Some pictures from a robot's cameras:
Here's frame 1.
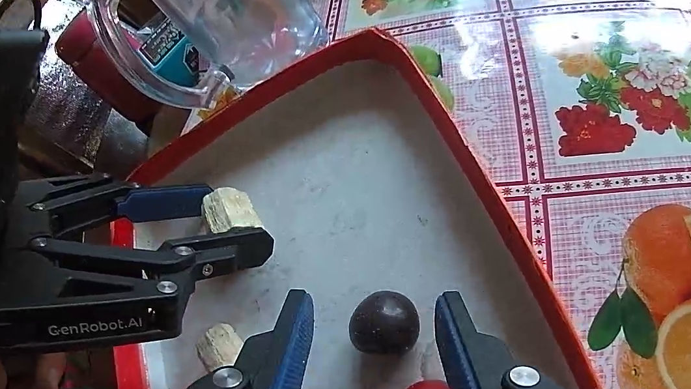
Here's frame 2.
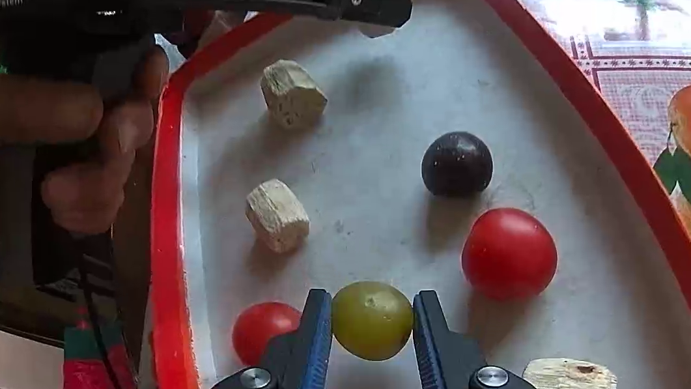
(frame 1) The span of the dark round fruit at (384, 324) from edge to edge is 2.7 centimeters.
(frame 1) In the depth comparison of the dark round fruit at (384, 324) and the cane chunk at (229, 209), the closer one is the dark round fruit.
